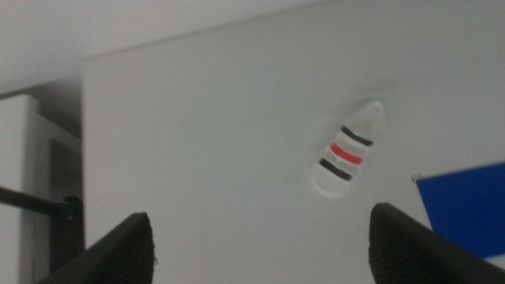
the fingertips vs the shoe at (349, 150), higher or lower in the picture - lower
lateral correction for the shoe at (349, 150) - right: 11.3 cm
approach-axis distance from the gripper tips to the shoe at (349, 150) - 29.3 cm
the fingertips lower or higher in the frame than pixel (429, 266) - higher
